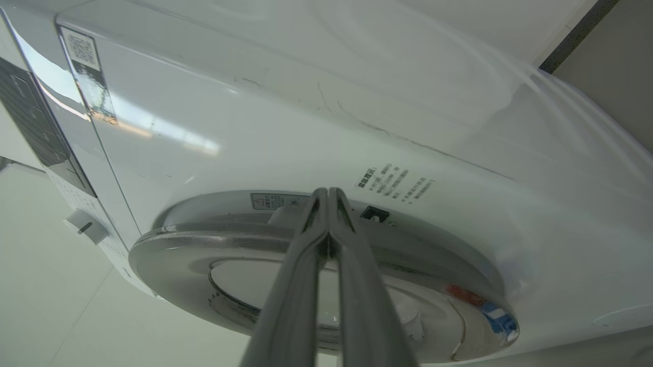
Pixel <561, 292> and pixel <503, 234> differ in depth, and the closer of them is pixel <503, 234>.
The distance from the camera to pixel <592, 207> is 18.4 cm.
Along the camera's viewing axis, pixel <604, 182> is 23.0 cm out.
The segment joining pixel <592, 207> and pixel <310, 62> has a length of 24.1 cm.
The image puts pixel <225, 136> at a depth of 16.3 cm.
